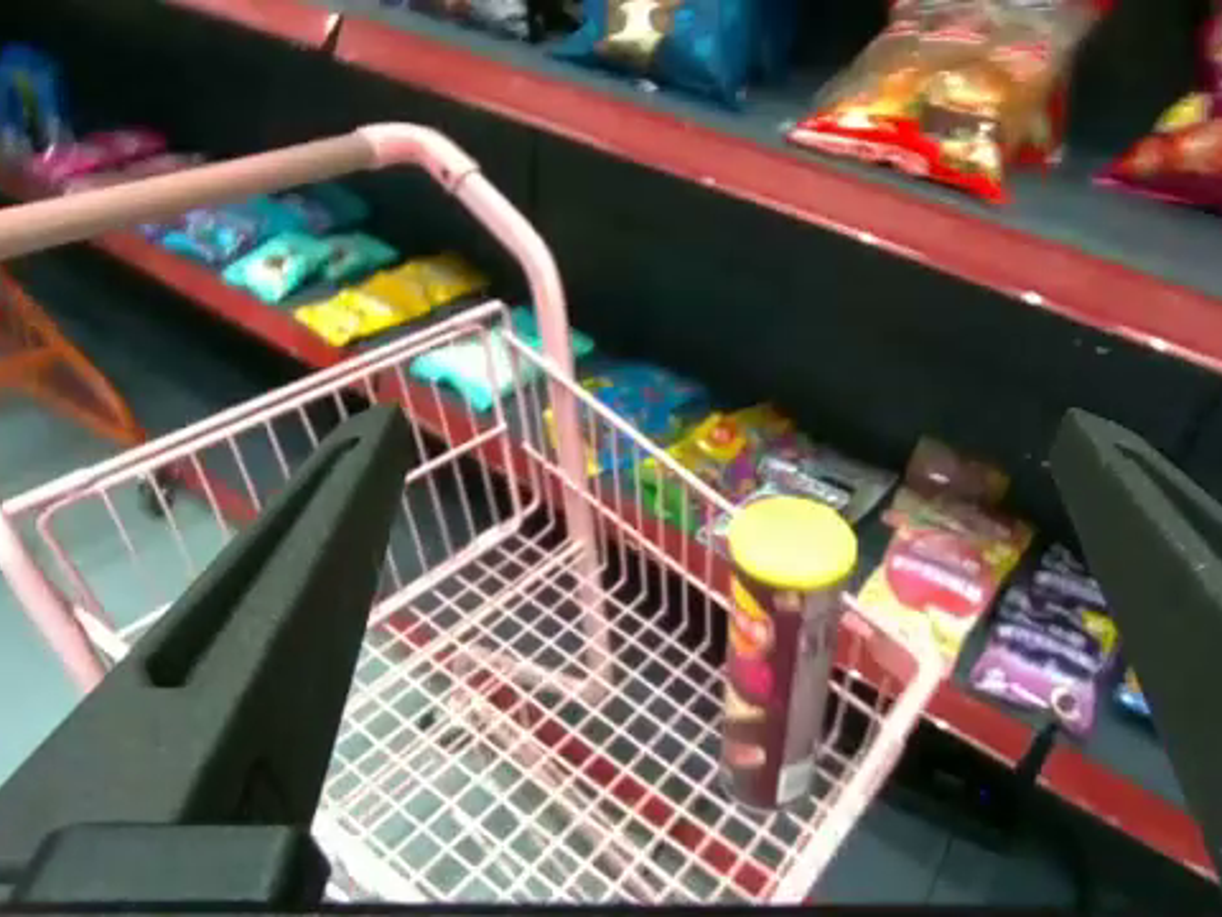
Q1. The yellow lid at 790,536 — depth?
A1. 46.2 centimetres

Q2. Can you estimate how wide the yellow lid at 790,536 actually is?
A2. 7.0 centimetres

